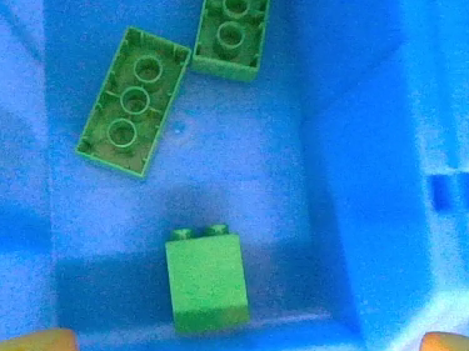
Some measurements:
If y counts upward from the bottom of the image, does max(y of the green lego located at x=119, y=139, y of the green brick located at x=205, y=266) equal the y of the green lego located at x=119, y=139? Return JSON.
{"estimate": "yes"}

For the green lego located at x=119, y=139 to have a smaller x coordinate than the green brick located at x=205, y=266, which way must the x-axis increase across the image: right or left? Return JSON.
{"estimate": "right"}

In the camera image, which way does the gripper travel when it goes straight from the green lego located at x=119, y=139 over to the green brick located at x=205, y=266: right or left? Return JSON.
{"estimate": "right"}

